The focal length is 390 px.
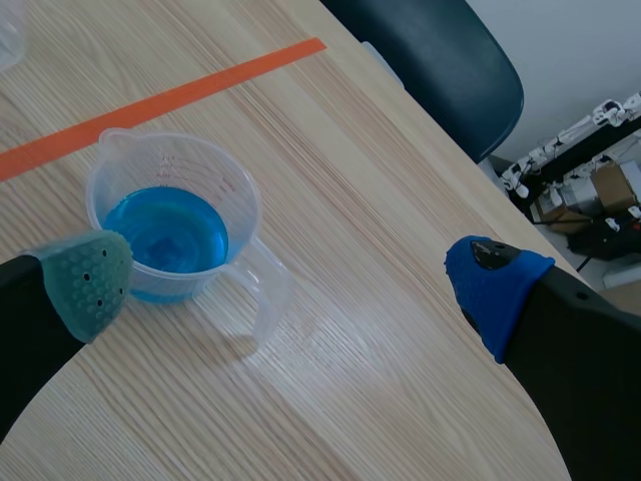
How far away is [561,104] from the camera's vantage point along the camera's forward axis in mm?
1497

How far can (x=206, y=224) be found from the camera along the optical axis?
0.281 metres

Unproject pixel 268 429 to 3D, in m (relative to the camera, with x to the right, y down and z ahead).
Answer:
(-0.041, 0.135, 0.275)

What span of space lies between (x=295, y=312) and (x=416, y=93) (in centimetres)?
41.8

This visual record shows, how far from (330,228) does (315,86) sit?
185 mm

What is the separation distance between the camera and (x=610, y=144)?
1.555 m

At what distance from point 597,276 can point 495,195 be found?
78.64 inches

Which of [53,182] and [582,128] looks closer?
[53,182]

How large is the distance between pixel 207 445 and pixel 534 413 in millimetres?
327

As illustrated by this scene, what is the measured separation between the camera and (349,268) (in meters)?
0.368

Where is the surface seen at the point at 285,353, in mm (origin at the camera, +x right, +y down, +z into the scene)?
(-32, 89, 305)

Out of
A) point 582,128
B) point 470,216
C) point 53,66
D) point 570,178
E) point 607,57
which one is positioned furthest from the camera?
point 570,178

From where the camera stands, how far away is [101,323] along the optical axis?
9.6 cm

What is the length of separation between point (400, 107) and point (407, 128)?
35 millimetres

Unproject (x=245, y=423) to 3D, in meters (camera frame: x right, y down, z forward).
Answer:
(-0.056, 0.128, 0.270)

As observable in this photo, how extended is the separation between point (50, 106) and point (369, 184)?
0.293 metres

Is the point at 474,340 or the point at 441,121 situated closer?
the point at 474,340

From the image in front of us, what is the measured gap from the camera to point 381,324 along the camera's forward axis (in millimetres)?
358

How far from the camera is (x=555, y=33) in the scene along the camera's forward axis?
1.264m

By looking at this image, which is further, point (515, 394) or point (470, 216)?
point (470, 216)

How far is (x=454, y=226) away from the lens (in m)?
0.463

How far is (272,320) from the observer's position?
0.311 meters

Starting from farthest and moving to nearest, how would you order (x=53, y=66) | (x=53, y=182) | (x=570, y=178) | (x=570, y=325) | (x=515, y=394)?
(x=570, y=178) > (x=515, y=394) > (x=53, y=66) > (x=53, y=182) > (x=570, y=325)
